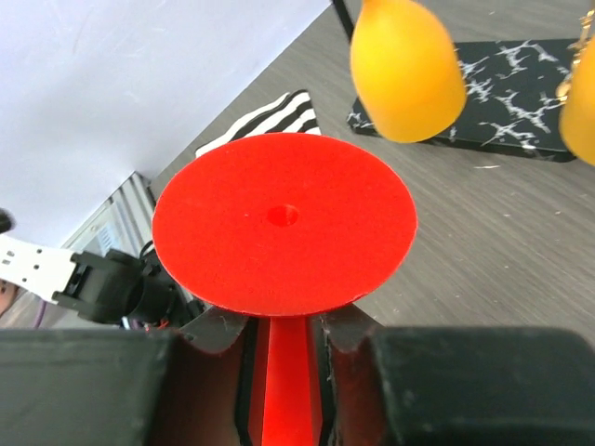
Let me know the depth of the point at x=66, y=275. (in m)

approx. 0.408 m

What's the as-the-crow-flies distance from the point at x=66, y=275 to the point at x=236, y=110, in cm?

approx. 38.8 cm

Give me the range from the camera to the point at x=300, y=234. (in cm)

approx. 10.1 cm

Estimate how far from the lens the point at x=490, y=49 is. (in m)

approx. 0.427 m

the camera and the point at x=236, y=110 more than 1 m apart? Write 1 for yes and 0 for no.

0

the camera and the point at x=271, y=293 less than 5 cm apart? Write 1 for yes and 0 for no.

0

